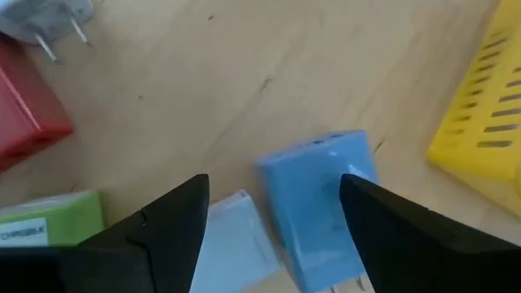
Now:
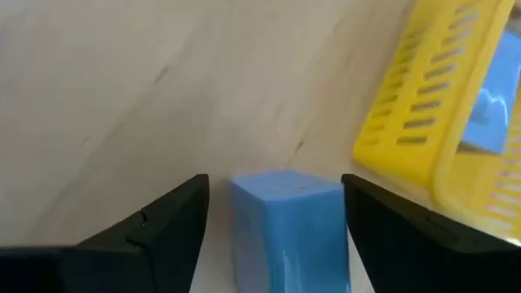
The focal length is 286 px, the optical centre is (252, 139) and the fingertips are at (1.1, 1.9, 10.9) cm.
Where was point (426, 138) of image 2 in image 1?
[511, 141]
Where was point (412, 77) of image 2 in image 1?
[493, 84]
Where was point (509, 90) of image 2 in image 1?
out of view
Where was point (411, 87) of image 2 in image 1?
[492, 95]
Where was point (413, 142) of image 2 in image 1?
[496, 145]
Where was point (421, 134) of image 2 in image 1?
[505, 138]
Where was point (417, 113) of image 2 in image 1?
[499, 119]
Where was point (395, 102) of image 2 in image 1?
[474, 108]
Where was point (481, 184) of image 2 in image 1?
out of view
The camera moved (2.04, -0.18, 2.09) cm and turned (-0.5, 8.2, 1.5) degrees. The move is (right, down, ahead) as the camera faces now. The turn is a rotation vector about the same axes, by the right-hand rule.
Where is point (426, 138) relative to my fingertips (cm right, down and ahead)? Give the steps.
In image 1: (511, 141)
Lens distortion: small
Corrected for the turn = (511, 141) rotated by (0.5, -8.2, -1.5) degrees = (445, 133)
Disparity in x = 445 - 426 = 19 px
Pixels from centre = 445 - 252 = 193 px
Depth = (focal length * move right - pixels from centre * move ahead) / disparity = (286 * 2.04 - 193 * 2.09) / 19 = (583.44 - 403.37) / 19 = 180.07 / 19 = 9.5 cm
Right of the camera = (x - centre x) * depth / focal length = (426 - 252) * 9.5 / 286 = 5.8 cm
Down from the camera = (y - centre y) * depth / focal length = (138 - 139) * 9.5 / 286 = 0.0 cm
From the fingertips = (right, down, depth) - fingertips = (5.8, 0.0, 9.5) - (1.1, 1.9, 10.9) = (4.7, -1.9, -1.4) cm
Between the fingers? no
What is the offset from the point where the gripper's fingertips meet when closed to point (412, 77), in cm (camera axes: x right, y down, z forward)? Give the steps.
In image 1: (493, 84)
Lens distortion: small
Corrected for the turn = (493, 84) rotated by (0.5, -8.2, -1.5) degrees = (429, 82)
Disparity in x = 429 - 412 = 17 px
Pixels from centre = 429 - 252 = 177 px
Depth = (focal length * move right - pixels from centre * move ahead) / disparity = (286 * 2.04 - 177 * 2.09) / 17 = (583.44 - 369.93) / 17 = 213.51 / 17 = 12.6 cm
Right of the camera = (x - centre x) * depth / focal length = (412 - 252) * 12.6 / 286 = 7.0 cm
Down from the camera = (y - centre y) * depth / focal length = (77 - 139) * 12.6 / 286 = -2.7 cm
From the fingertips = (right, down, depth) - fingertips = (7.0, -2.7, 12.6) - (1.1, 1.9, 10.9) = (5.9, -4.6, 1.7) cm
Between the fingers? no
